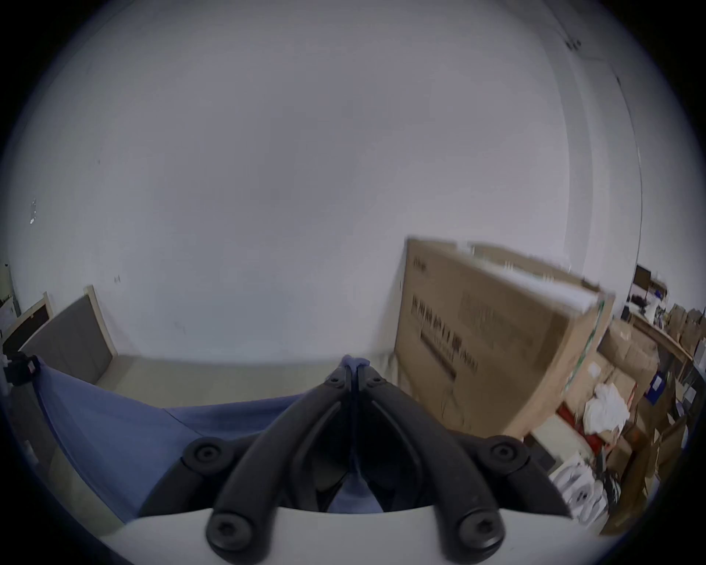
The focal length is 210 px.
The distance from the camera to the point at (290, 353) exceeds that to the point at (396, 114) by 241 mm.
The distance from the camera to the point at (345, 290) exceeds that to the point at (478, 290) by 350 mm.
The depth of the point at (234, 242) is 621 mm.
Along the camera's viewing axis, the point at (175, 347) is 683 mm out.
